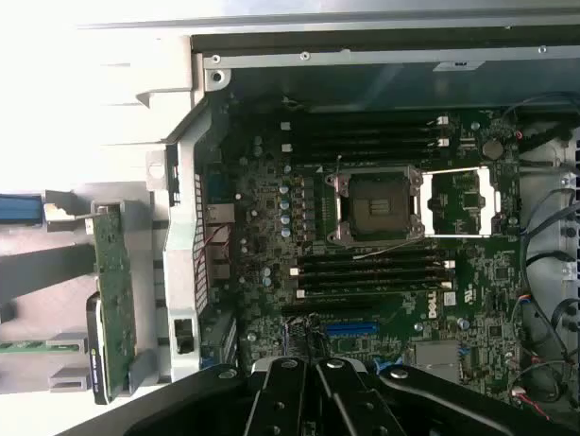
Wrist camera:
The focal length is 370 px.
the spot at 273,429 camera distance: 0.08 m
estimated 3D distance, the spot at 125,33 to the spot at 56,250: 0.22 m
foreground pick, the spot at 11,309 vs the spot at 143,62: The spot at 143,62
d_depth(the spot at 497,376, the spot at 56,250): 0.05 m
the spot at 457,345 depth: 0.36 m
